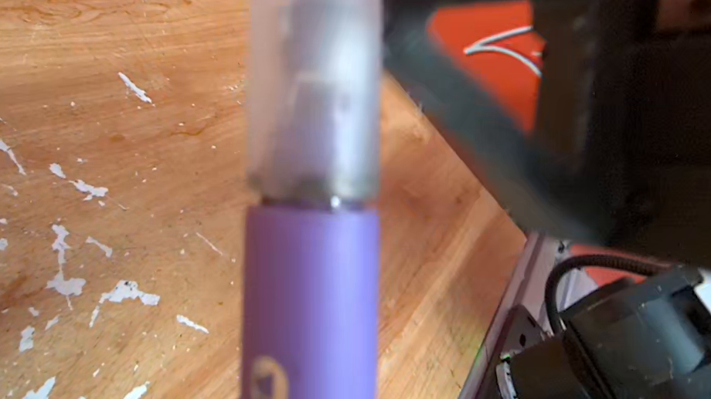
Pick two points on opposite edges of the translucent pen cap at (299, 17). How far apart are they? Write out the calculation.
Real size ≈ 1.4 cm
Endpoints: (250, 16), (382, 20)
Size in pixels = √((382 − 250)² + (20 − 16)²) = 132 px
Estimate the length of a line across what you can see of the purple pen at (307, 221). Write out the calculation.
Real size ≈ 1.3 cm
Endpoints: (246, 221), (378, 223)
Size in pixels = √((378 − 246)² + (223 − 221)²) = 132 px
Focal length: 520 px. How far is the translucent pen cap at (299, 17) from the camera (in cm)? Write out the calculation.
Distance = focal length × real size / size in pixels = 520 × 1.4 / 132 = 5.5 cm
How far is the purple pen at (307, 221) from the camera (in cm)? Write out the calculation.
Distance = focal length × real size / size in pixels = 520 × 1.3 / 132 = 5.1 cm
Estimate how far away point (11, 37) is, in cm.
32.1
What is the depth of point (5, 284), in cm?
23.4
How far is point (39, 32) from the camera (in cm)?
33.8
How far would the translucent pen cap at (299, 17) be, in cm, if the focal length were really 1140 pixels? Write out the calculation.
Distance = focal length × real size / size in pixels = 1140 × 1.4 / 132 = 12.1 cm
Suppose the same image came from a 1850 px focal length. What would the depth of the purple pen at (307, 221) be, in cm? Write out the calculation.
Distance = focal length × real size / size in pixels = 1850 × 1.3 / 132 = 18.2 cm
